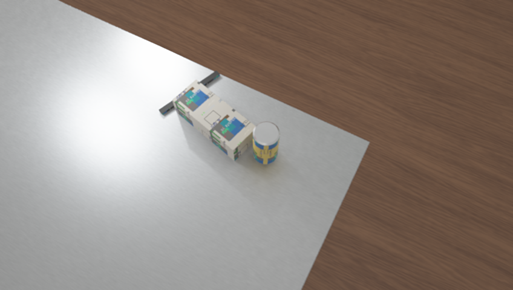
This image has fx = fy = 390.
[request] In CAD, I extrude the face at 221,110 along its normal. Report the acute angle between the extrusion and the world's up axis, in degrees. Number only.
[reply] 0
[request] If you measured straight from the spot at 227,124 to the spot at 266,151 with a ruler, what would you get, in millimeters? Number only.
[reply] 133
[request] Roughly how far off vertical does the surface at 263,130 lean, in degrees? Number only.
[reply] 90
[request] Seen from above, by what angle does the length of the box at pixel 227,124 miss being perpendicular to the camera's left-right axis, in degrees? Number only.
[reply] 48
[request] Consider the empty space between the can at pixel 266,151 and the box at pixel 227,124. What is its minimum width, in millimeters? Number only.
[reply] 13
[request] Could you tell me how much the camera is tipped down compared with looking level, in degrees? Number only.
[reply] 64
